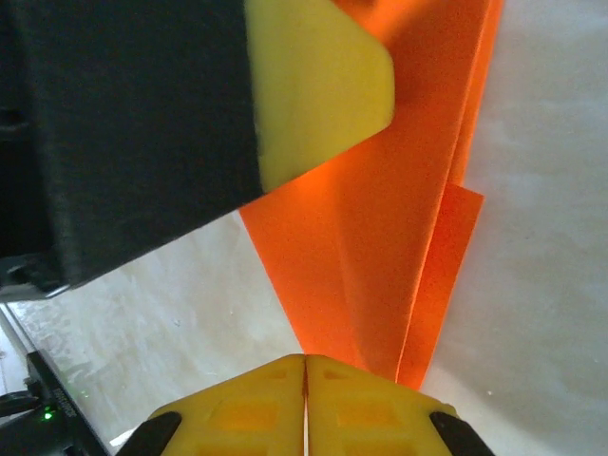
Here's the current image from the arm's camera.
[request] Roughly how far is point (489, 175) from point (466, 123) in the actual scene, in cm?
[reply] 1.2 centimeters
[request] Depth estimate for point (489, 175), please. I need it in cm.
[reply] 8.1 centimeters
[request] Point (466, 123) — depth, in cm?
[reply] 8.2 centimeters
[request] Tell me if point (458, 34) is nearer to the camera than 5.2 centimeters.
[reply] no
[request] Can you tell me whether point (317, 118) or point (391, 241) is closer to the camera?
[reply] point (317, 118)
[request] Calculate the distance from point (458, 34) to point (317, 118). I need it in cm.
[reply] 3.9 centimeters
[request] Estimate the camera's range to point (542, 200). I need it in cm.
[reply] 7.6 centimeters
